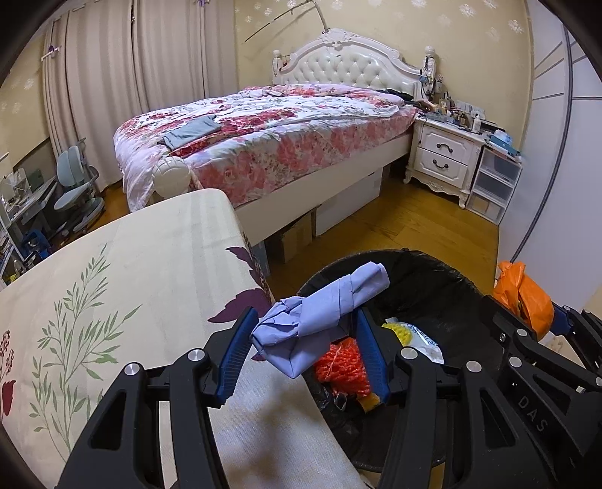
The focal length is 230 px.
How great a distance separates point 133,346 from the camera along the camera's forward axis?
0.435 ft

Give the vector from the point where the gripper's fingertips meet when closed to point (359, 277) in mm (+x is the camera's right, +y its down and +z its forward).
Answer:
(28, -23, -21)

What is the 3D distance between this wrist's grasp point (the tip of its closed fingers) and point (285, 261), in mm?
920

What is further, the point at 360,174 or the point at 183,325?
the point at 360,174

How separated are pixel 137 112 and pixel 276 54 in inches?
69.98

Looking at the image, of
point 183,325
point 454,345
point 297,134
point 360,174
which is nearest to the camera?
point 183,325

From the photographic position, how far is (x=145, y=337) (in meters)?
0.140

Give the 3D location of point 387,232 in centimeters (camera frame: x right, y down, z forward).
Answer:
(46.9, -11.1, 121.0)

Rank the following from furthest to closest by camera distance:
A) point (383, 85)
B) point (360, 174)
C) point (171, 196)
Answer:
point (383, 85)
point (360, 174)
point (171, 196)

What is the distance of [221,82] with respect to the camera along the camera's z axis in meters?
2.266

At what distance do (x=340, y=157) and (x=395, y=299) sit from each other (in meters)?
0.754

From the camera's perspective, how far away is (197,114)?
101.0cm

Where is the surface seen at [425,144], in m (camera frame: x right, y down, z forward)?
(0.875, -0.767, 1.342)

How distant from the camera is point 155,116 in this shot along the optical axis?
1.322m

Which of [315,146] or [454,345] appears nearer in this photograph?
[454,345]

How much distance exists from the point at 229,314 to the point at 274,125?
26.65 inches

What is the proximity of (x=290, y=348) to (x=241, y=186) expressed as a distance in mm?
599

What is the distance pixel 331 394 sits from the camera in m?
0.218

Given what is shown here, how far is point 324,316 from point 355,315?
0.017 meters

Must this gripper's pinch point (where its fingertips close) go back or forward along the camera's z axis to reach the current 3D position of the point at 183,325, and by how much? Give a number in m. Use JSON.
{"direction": "forward", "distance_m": 0.020}

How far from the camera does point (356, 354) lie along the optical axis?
23.2 cm

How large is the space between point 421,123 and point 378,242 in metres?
0.959

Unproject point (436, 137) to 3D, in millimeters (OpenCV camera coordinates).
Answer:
(926, -800, 1258)

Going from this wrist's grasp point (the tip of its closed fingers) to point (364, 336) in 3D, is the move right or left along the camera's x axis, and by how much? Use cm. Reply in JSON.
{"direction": "right", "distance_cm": 2.7}

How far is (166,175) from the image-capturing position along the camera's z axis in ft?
1.344

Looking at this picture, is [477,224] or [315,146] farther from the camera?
[477,224]

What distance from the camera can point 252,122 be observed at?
645 mm
